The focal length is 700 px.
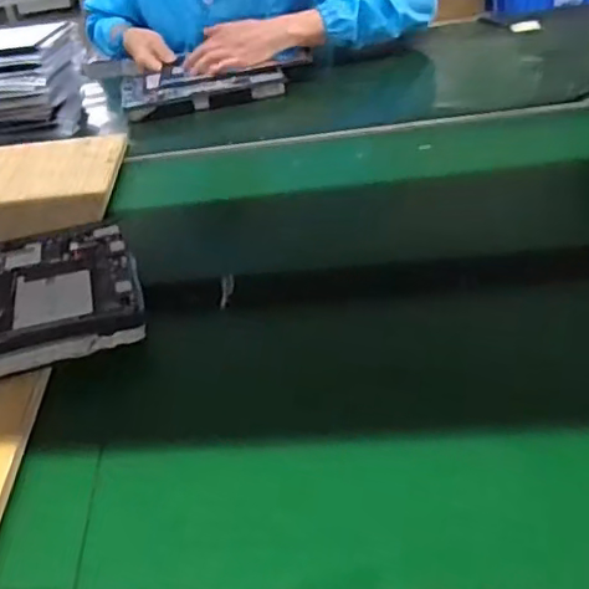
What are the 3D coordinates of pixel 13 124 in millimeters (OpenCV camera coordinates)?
(-429, -259, 986)

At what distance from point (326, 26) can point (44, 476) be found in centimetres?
86.2

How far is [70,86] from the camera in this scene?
3.488 ft

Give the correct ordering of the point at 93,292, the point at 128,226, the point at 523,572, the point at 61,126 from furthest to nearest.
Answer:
the point at 61,126 > the point at 128,226 > the point at 93,292 > the point at 523,572

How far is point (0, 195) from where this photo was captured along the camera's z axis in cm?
84.4

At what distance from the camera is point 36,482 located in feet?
1.70

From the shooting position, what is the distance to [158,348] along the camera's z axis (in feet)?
2.13

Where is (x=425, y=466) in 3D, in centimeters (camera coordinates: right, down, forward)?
(8.7, 12.1, 55.2)

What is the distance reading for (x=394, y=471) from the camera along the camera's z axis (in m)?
0.55

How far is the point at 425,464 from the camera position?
0.55 metres

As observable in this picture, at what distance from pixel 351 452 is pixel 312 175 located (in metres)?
0.45

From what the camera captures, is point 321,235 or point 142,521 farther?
point 321,235

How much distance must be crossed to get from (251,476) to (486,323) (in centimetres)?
25.3

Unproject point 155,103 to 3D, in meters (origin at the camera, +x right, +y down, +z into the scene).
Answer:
(-0.216, -0.298, 1.046)

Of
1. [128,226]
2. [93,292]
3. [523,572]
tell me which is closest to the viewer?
[523,572]

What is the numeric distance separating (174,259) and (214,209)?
85 mm

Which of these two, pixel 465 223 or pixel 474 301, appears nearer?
pixel 474 301

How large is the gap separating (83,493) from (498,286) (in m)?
0.39

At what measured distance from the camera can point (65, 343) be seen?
587 millimetres

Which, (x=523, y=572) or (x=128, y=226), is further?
(x=128, y=226)

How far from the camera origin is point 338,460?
22.06 inches

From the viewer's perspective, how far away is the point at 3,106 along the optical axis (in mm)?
968

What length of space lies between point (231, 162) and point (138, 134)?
9.00 inches
